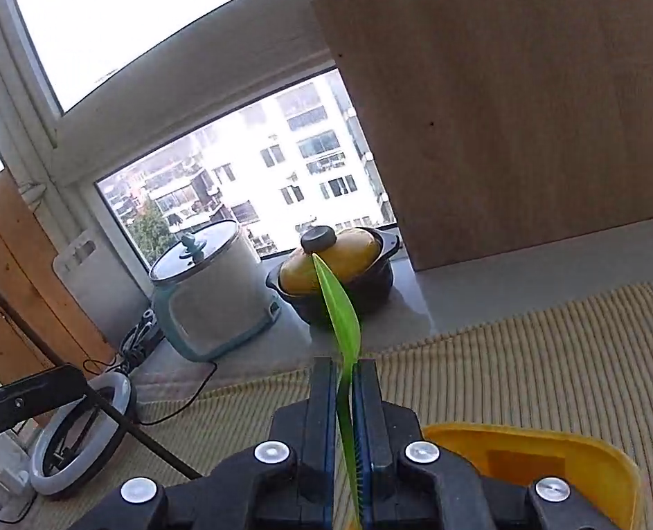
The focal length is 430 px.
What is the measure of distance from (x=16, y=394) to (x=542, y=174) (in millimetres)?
579

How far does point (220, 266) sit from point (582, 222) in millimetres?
517

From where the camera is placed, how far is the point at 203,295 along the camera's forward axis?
597 mm

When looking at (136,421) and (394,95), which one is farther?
(136,421)

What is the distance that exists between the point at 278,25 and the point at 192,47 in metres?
0.142

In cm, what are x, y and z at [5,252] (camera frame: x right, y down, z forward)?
(-57.0, -1.9, 60.0)

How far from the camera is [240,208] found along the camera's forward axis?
30.56 inches

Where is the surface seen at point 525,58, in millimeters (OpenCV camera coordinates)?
(240, -250, 434)

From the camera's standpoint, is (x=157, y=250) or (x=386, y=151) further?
(x=157, y=250)

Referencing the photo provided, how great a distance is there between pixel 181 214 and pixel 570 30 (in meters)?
0.740

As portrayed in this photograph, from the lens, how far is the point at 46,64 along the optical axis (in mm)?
637

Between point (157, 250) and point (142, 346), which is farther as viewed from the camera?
point (157, 250)

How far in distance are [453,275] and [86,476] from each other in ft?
1.914

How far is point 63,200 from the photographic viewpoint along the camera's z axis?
2.473ft

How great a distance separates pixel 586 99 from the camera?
17.08 inches

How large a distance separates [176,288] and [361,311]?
0.855 ft

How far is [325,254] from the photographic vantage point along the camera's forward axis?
56.4cm

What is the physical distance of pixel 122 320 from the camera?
825 millimetres

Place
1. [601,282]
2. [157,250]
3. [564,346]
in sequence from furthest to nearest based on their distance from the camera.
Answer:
[157,250] > [601,282] > [564,346]

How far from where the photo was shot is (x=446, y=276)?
57.9 centimetres

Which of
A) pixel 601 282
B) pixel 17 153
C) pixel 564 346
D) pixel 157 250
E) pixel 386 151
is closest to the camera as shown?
pixel 564 346

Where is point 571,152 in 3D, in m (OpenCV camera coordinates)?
(0.317, -0.145, 0.475)

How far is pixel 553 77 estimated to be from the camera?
434 mm
